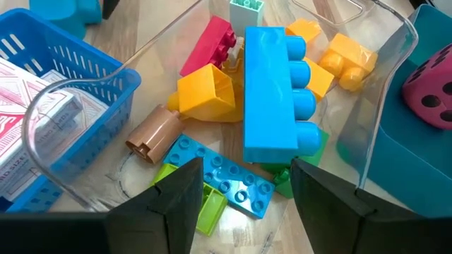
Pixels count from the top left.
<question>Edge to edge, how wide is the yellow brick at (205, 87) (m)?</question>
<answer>0.050 meters, roughly.</answer>
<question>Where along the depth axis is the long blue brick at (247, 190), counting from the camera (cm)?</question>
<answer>Approximately 19.7 centimeters.</answer>
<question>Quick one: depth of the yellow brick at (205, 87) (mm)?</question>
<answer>The yellow brick at (205, 87) sits about 185 millimeters away.</answer>
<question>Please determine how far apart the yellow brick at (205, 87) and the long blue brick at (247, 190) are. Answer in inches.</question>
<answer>3.7 inches or so.</answer>
